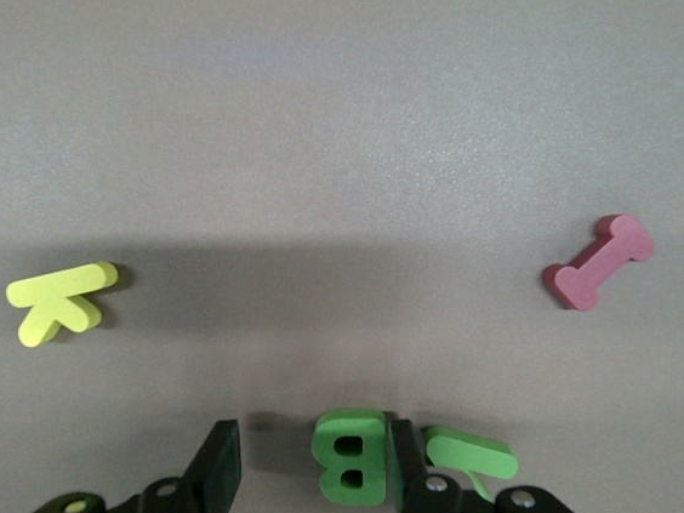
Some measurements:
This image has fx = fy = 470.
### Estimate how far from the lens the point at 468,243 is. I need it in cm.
15.4 cm

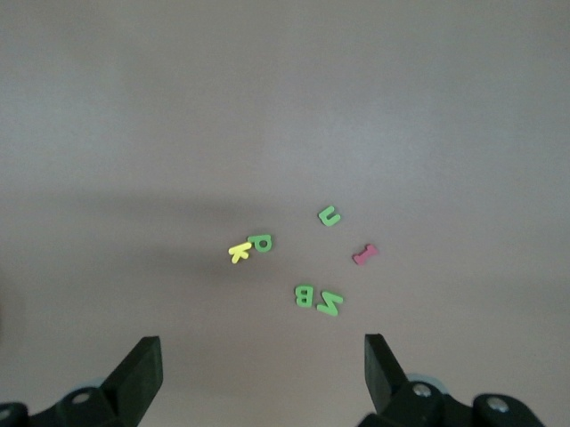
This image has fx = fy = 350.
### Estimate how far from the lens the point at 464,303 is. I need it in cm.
49.2 cm

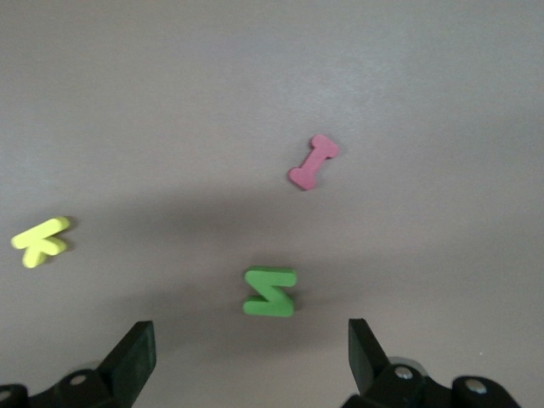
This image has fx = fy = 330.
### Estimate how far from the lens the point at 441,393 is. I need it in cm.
10.1 cm

